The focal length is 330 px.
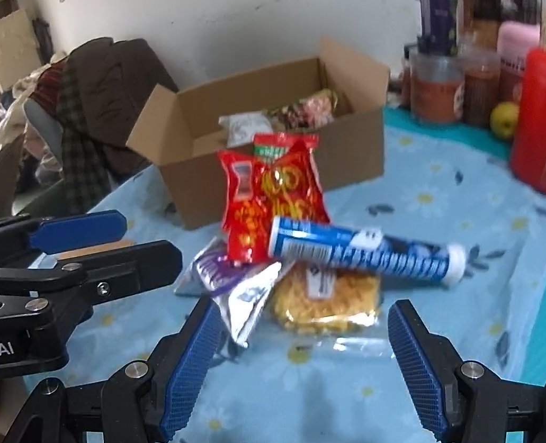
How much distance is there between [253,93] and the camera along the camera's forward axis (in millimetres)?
490

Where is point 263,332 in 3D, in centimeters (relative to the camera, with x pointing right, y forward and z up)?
(-0.8, 23.5, -8.3)

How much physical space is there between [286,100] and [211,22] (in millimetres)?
562

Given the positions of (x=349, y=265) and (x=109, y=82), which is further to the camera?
(x=109, y=82)

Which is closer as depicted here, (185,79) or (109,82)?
(109,82)

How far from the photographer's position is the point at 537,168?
0.852 ft

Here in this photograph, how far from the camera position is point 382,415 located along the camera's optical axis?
16.7 cm

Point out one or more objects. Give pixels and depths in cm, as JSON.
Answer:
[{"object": "blue-and-white tube", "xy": [365, 256], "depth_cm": 21.0}, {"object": "yellow crisp packet", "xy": [328, 296], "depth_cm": 21.8}]

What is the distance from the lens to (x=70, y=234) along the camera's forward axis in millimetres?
155

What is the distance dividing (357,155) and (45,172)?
155.4 cm

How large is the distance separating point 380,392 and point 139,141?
30.5 cm

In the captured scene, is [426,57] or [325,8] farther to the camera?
[325,8]

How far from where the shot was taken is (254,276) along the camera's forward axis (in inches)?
8.74

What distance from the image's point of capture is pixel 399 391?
0.18m

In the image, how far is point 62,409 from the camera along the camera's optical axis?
0.06 meters

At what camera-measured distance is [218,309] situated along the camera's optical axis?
119 mm

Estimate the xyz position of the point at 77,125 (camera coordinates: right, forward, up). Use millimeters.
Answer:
(-521, 723, 246)

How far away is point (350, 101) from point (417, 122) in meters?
0.12
